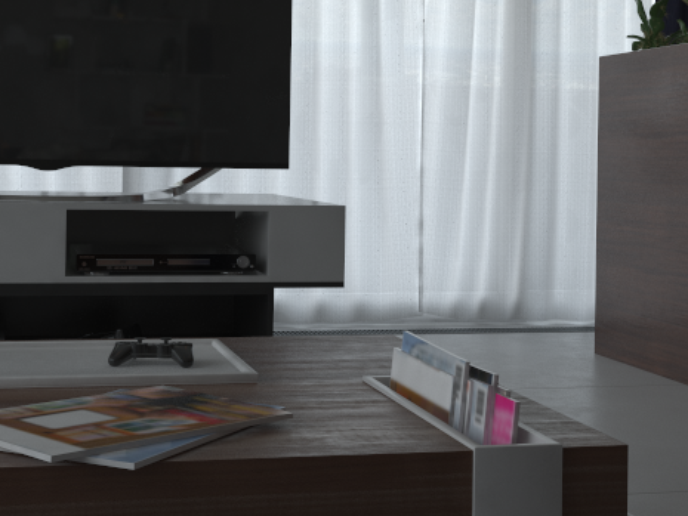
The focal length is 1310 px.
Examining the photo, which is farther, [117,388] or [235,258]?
[235,258]

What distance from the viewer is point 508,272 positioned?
16.3 ft

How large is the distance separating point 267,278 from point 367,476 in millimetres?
1921

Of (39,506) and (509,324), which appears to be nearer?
(39,506)

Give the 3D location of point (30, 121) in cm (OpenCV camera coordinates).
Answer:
(-78, -34, 320)

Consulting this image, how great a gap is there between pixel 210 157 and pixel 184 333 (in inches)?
21.7

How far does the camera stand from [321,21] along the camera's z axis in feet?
15.6

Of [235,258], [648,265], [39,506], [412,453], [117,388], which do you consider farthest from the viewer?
[648,265]

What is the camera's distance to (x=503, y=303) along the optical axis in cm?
497

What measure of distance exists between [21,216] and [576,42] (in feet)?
8.78

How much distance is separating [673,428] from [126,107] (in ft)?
5.05

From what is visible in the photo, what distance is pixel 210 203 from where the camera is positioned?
3.20m

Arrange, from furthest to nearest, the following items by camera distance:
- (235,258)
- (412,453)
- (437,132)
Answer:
(437,132) > (235,258) > (412,453)

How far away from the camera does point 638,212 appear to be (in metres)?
4.00

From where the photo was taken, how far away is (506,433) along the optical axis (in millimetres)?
1383

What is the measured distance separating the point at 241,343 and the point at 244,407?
564 mm

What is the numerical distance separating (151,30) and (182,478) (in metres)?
2.20

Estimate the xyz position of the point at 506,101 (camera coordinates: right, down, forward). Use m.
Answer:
(0.62, -0.60, 4.95)

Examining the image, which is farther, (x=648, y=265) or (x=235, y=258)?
(x=648, y=265)

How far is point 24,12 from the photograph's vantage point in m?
3.18

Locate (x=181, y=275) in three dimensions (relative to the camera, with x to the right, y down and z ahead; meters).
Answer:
(-0.39, 0.04, 3.14)

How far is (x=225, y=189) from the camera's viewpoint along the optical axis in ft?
15.3

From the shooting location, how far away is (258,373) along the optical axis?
1722 mm
